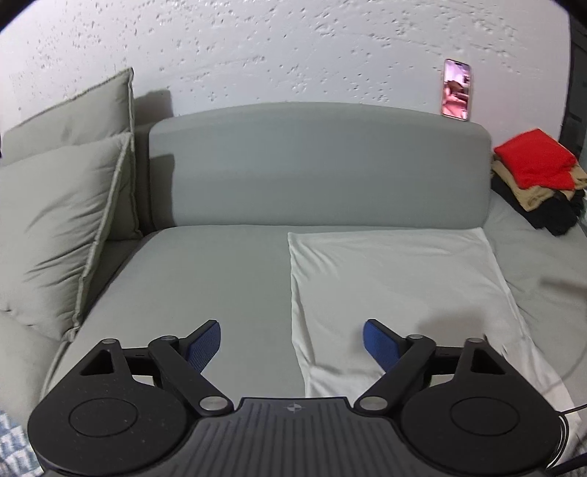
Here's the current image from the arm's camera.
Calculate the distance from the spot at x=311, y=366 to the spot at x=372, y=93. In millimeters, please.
Approximately 589mm.

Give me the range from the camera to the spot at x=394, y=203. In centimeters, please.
Approximately 54.6cm.

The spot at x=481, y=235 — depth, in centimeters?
Approximately 50.4cm.

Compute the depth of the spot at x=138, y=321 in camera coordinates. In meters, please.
Approximately 0.386m.

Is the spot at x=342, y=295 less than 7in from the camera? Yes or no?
No.

